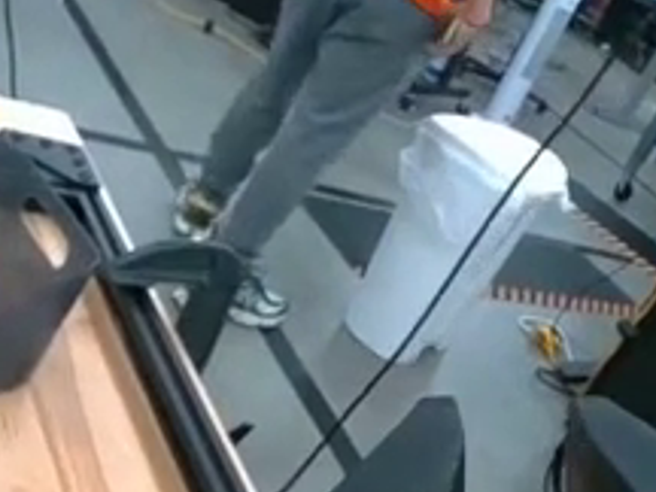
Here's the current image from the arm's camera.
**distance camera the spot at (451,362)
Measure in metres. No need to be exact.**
roughly 2.7 m

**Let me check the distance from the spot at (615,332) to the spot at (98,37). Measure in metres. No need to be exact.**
roughly 2.1 m

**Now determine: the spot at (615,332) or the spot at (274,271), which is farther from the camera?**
the spot at (615,332)

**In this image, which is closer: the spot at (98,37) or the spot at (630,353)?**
the spot at (630,353)

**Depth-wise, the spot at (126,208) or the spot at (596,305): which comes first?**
the spot at (126,208)

